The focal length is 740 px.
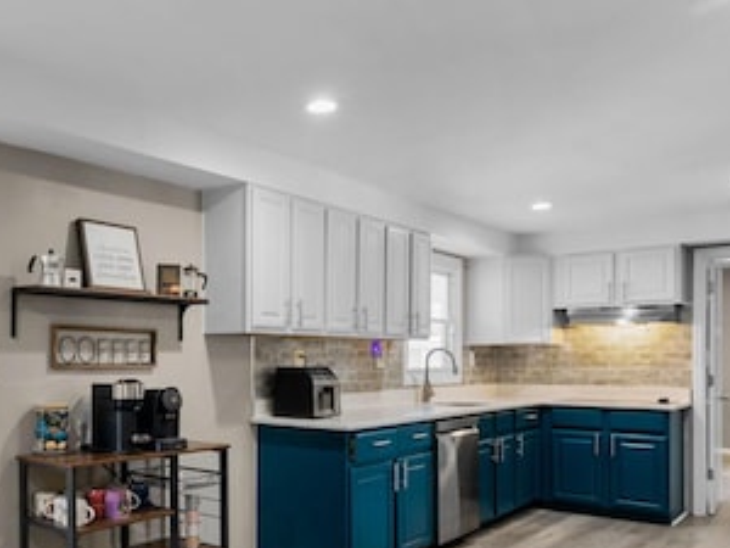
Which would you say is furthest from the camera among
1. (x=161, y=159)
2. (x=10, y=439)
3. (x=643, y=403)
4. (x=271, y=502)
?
(x=643, y=403)

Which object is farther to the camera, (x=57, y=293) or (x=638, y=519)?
(x=638, y=519)

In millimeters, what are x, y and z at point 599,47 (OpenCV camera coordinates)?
(812, -805, 3098)

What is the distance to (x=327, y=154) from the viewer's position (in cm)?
430

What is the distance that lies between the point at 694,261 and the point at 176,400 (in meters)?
4.77

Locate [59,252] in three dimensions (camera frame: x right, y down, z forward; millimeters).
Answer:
(-1374, -108, 3179)

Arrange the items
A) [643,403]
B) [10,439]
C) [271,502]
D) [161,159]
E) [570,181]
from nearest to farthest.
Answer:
[10,439] → [161,159] → [271,502] → [570,181] → [643,403]

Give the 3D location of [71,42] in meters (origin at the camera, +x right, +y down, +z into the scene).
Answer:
(-1.07, -0.84, 2.66)

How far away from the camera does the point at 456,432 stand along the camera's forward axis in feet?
16.5

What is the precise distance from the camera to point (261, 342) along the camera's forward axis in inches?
175

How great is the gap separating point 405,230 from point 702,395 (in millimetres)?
2862

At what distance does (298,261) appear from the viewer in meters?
4.30

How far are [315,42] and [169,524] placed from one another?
2219 millimetres

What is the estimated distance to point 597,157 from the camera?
4.62 meters

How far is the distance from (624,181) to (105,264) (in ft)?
11.1

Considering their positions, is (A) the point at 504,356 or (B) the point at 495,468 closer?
(B) the point at 495,468

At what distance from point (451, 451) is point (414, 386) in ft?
4.26

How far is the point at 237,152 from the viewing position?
12.8 feet

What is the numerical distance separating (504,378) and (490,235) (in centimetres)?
145

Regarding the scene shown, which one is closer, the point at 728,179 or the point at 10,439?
the point at 10,439

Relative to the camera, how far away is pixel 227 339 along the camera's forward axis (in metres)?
4.14

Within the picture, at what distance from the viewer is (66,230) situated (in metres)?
3.22

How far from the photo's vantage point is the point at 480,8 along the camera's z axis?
269cm
